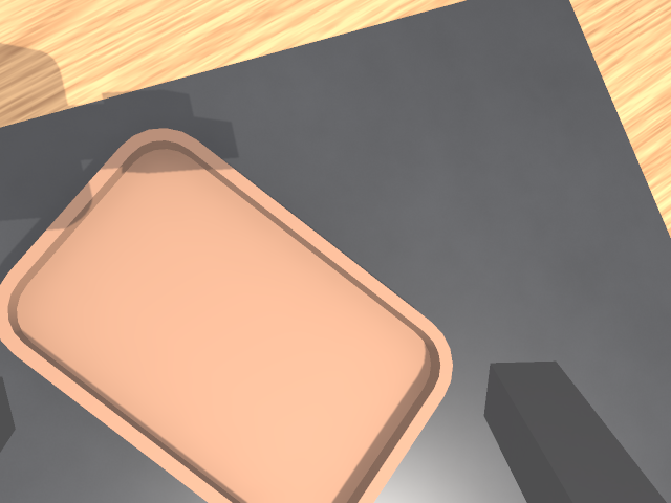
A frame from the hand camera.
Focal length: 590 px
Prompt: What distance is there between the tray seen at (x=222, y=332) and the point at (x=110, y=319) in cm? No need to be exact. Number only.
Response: 6

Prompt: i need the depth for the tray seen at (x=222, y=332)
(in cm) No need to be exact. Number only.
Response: 30

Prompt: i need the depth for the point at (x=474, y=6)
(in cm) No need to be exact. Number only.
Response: 36

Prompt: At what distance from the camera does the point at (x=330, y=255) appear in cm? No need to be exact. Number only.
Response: 30

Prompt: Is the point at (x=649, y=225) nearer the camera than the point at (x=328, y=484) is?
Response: No

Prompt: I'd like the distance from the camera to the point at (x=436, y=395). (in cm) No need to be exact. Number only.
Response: 30

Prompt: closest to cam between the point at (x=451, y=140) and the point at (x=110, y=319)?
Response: point at (x=110, y=319)

